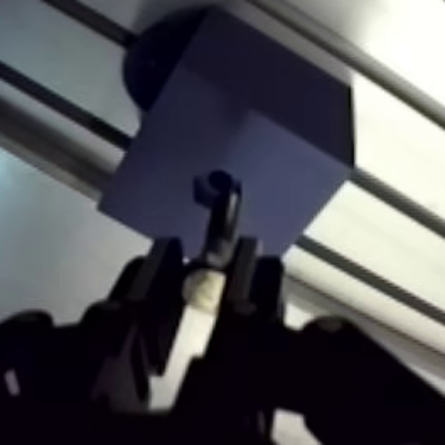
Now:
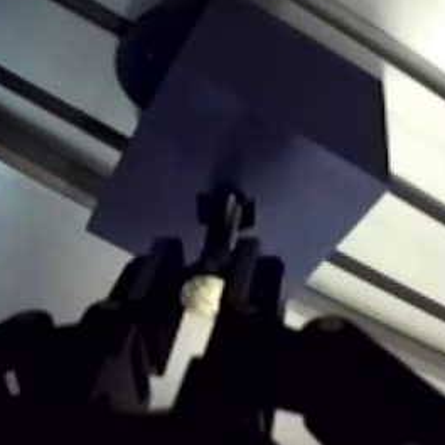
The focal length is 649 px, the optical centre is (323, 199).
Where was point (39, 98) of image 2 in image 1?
[53, 102]
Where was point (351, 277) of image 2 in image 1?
[323, 263]
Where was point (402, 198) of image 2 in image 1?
[368, 191]
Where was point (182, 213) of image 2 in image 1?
[181, 202]
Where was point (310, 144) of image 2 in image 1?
[288, 134]
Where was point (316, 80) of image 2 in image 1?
[294, 84]
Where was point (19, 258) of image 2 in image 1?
[28, 248]
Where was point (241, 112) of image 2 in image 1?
[232, 107]
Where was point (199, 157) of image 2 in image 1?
[196, 145]
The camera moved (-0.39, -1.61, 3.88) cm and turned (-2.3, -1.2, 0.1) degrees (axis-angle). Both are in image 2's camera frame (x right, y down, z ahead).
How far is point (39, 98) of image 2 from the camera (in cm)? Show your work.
Match in image 1: (53, 102)
Lens distortion: too large to triangulate
Depth by eye ≈ 26.5 cm
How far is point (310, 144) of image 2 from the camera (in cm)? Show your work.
Match in image 1: (288, 134)
Lens distortion: small
Corrected for the turn = (288, 134) rotated by (2.3, 1.2, -0.1) degrees = (301, 108)
Disparity in y = 108 - 144 = -36 px
Pixels from centre = 108 - 199 = -91 px
Depth = (focal length * move down - pixels from centre * move ahead) / disparity = (649 * (-1.61) - (-91) * 3.88) / (-36) = (-1044.89 - (-353.08)) / (-36) = -691.81 / (-36) = 19.2 cm
